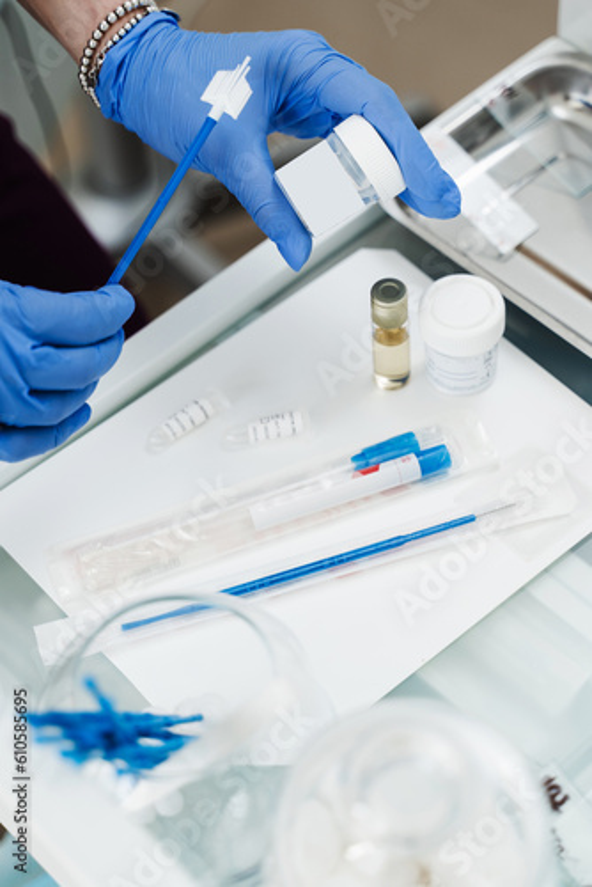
**The white plastic container seen at (341, 176) — depth in inches? Return JSON.**
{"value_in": 28.6}

**The sterile packaging seen at (339, 557) and the sealed swab package seen at (266, 510): distance in inches? Return JSON.**
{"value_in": 1.6}

**Tell me the distance from the viewpoint to the sealed swab package seen at (266, 510). (Unit: inches) Return JSON.**
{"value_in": 29.4}

**Say the depth of the small glass vial. (Unit: inches) Return JSON.**
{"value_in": 30.1}

